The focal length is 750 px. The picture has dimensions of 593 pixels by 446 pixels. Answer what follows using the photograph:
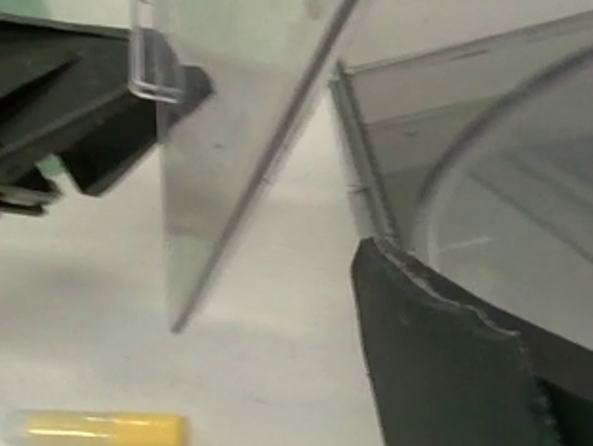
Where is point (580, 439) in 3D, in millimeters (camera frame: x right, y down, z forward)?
(25, 19, 72)

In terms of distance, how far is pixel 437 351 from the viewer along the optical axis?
0.11 metres

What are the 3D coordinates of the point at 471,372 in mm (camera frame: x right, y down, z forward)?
(21, 18, 96)

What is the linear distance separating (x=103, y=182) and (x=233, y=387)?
7.19 inches

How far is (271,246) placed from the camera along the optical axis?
0.51 m

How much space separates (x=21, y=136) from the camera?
25.8 cm

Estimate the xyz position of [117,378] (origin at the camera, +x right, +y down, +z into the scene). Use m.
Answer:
(-0.115, 0.099, 0.474)

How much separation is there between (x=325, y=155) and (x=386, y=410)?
42.8 cm

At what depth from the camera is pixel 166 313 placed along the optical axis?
1.627 ft

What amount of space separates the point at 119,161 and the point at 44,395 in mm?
226

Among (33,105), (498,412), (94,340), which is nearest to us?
(498,412)

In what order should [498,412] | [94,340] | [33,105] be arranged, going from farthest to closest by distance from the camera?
[94,340], [33,105], [498,412]

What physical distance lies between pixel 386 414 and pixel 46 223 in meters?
0.48

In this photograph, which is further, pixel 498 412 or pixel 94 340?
pixel 94 340

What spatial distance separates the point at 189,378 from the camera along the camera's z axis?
18.35 inches

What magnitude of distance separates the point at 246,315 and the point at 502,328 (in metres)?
0.39

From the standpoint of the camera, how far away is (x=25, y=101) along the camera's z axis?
0.26 m

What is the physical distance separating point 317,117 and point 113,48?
1.082 ft

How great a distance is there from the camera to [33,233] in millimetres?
559

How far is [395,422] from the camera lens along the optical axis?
128 mm

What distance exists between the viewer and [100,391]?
47.1cm

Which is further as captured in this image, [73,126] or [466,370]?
[73,126]
